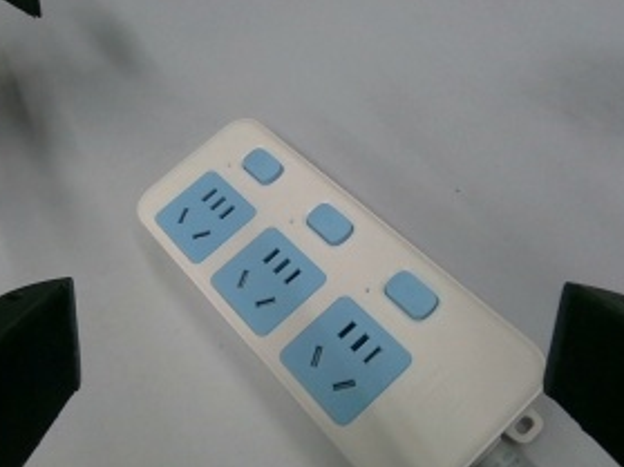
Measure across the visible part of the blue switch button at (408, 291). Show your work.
Real size ≈ 1.8 cm
Opposite edges: (393, 277), (431, 314)
Size in the image = √((431 − 393)² + (314 − 277)²) = 53 px
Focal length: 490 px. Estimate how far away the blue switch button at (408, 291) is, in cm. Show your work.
Distance from the camera = focal length × real size / size in the image = 490 × 1.8 / 53 = 16.6 cm
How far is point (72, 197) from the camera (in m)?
0.269
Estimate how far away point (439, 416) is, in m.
0.154
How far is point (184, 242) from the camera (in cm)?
20.4
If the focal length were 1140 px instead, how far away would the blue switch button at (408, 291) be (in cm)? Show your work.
Distance from the camera = focal length × real size / size in the image = 1140 × 1.8 / 53 = 38.7 cm
